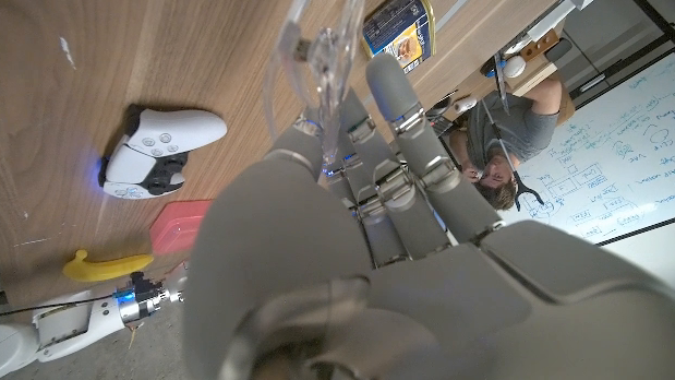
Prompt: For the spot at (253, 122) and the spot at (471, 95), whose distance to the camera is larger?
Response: The spot at (471, 95)

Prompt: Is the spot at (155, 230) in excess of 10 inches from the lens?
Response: Yes

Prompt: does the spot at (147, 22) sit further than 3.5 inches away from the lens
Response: Yes

